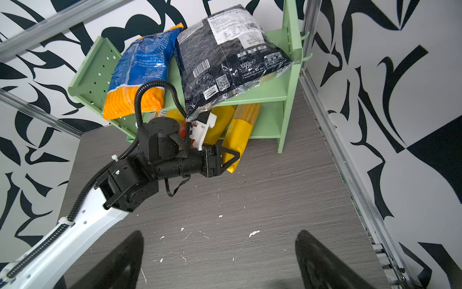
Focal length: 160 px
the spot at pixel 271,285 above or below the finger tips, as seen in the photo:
below
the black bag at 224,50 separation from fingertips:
12.1 inches
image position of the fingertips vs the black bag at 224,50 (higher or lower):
lower
